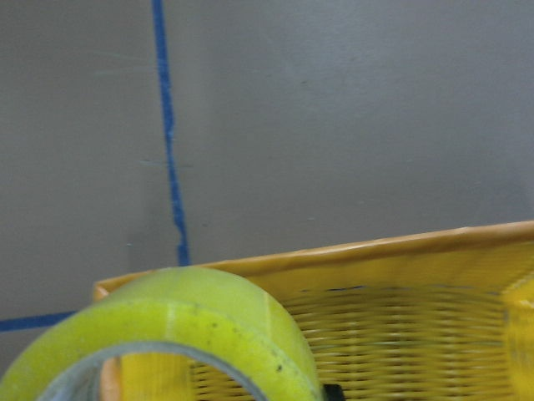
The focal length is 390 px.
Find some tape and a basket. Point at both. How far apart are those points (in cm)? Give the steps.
Tape: at (209, 317), depth: about 10.9 cm
Basket: at (423, 317), depth: about 25.8 cm
Difference in the image plane: about 12.9 cm
Depth difference = 25.8 - 10.9 = 14.9 cm
Total distance = sqrt(difference in the image plane^2 + depth difference^2) = sqrt(12.9^2 + 14.9^2) = 19.7 cm
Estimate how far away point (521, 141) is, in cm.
27.0
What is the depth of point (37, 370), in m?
0.109
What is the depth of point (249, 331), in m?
0.109
